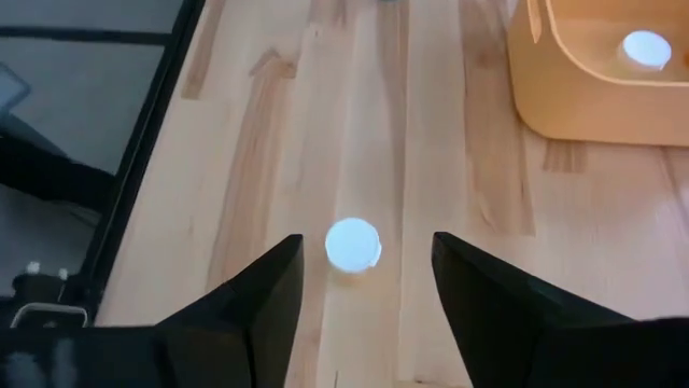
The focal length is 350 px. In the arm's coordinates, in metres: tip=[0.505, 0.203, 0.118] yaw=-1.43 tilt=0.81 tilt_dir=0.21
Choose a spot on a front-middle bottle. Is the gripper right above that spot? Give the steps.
Front-middle bottle: pixel (352, 245)
Spot straight below the gripper: (375, 304)
Offset right in the picture: about -0.010 m
Offset up in the picture: about 0.020 m
Picture right, in the arm's axes = (cos(yaw), sin(yaw)) = (cos(-1.43), sin(-1.43)) = (0.140, -0.990)
Picture up, in the arm's axes = (-sin(yaw), cos(yaw)) = (0.990, 0.140)
Move = offset right * picture right + offset up * picture up = -0.010 * (0.140, -0.990) + 0.020 * (0.990, 0.140) = (0.018, 0.013) m
Goal = tip + move = (0.505, 0.203) + (0.018, 0.013) = (0.523, 0.216) m
Distance to move = sqrt(0.018^2 + 0.013^2) = 0.022 m
Lined up (within 0.02 m)? 0.022 >= 0.02, so no
